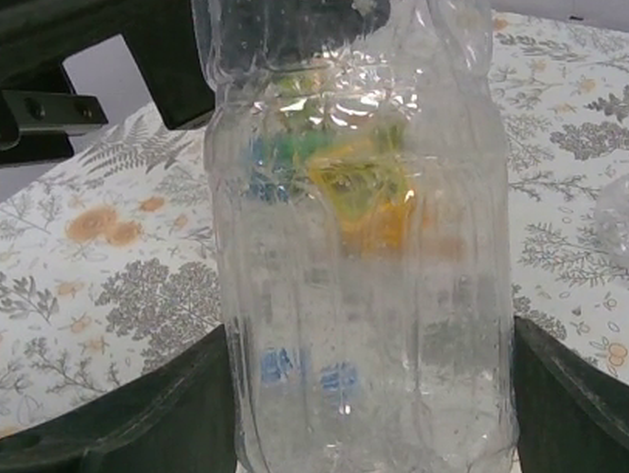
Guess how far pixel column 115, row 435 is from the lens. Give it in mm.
82 mm.
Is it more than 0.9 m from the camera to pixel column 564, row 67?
No.
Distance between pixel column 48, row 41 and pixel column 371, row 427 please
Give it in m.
0.083 m.
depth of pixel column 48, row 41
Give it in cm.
8.6 cm.
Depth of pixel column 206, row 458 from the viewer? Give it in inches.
4.4 in.
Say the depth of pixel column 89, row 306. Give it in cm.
49.3 cm.
